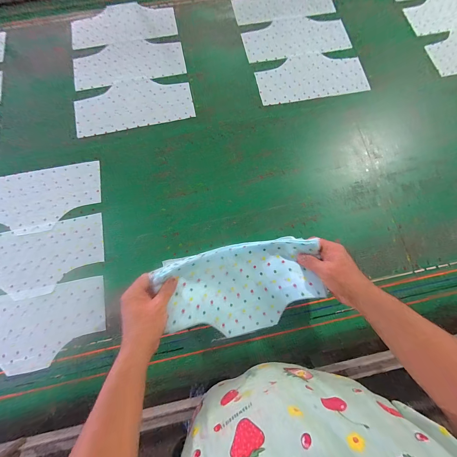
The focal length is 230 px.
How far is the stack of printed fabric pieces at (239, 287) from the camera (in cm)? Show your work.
Edges: (151, 286), (319, 245)
Actual size: about 33.2 cm
Size in the image = sqrt((319 - 151)^2 + (286 - 245)^2) = 173 px
Distance = focal length * actual size / size in the image = 230 * 33.2 / 173 = 44.1 cm
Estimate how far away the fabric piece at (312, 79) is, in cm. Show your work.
Edges: (256, 84), (362, 68)
Actual size: about 31.6 cm
Size in the image = sqrt((362 - 256)^2 + (84 - 68)^2) = 107 px
Distance = focal length * actual size / size in the image = 230 * 31.6 / 107 = 67.9 cm
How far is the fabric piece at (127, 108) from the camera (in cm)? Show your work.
Edges: (74, 114), (191, 93)
Actual size: about 33.3 cm
Size in the image = sqrt((191 - 74)^2 + (114 - 93)^2) = 119 px
Distance = focal length * actual size / size in the image = 230 * 33.3 / 119 = 64.4 cm
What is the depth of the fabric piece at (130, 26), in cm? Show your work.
Edges: (71, 31), (174, 15)
Actual size: about 33.3 cm
Size in the image = sqrt((174 - 71)^2 + (31 - 15)^2) = 104 px
Distance = focal length * actual size / size in the image = 230 * 33.3 / 104 = 73.6 cm
